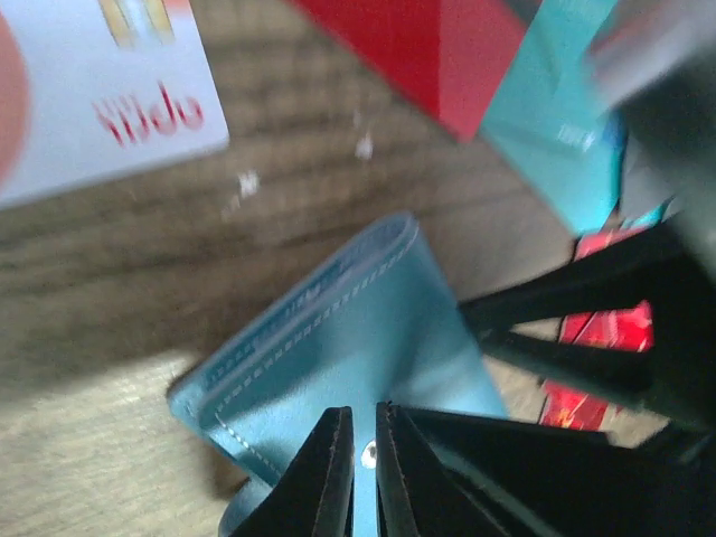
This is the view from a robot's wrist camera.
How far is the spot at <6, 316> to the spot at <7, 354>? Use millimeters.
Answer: 9 millimetres.
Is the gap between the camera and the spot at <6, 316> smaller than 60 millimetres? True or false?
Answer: False.
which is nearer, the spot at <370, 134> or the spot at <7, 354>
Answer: The spot at <7, 354>.
